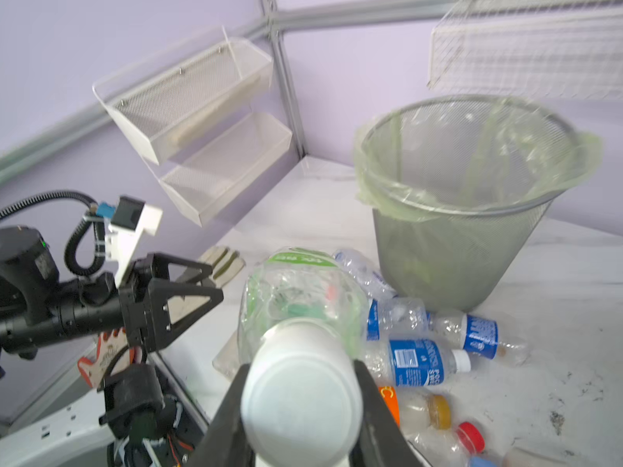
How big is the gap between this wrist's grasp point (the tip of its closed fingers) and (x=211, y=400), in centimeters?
50.3

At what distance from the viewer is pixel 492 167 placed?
0.46 metres

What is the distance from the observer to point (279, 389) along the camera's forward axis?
0.07 m

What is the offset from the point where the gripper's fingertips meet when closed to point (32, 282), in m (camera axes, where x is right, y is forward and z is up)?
(-0.250, 0.133, 0.006)

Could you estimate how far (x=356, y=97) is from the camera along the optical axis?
0.71m

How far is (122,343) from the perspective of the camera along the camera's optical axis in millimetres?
574

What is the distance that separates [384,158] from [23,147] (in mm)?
624

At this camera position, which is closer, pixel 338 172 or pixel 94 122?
pixel 94 122

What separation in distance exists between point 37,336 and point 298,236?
0.53 meters

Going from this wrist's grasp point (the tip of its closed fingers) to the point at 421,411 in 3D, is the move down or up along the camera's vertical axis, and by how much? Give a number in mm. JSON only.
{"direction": "down", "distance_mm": 205}

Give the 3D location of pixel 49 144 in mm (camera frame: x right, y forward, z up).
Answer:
(-467, 439, 148)

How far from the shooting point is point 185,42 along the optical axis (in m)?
0.55

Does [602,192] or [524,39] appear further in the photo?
[602,192]

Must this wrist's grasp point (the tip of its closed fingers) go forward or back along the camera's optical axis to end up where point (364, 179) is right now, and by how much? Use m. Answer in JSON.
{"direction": "forward", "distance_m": 0.281}

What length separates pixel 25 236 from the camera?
23.1 cm

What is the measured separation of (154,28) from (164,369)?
66.2cm

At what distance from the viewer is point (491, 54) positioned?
48.0 cm

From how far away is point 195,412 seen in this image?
1.583 ft

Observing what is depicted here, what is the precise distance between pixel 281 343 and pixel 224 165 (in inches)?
26.71

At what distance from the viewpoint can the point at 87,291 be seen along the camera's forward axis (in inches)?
10.69

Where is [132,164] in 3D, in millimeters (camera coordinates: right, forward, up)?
(-396, 558, 144)

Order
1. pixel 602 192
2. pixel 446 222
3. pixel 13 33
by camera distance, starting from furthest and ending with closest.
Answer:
pixel 602 192, pixel 13 33, pixel 446 222

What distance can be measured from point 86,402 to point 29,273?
0.853 feet

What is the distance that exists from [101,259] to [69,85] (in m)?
0.38

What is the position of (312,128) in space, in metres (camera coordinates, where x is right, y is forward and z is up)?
(0.001, 0.891, 0.339)

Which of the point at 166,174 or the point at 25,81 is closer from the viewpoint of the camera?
the point at 25,81

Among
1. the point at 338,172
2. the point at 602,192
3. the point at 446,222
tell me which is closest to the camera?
the point at 446,222
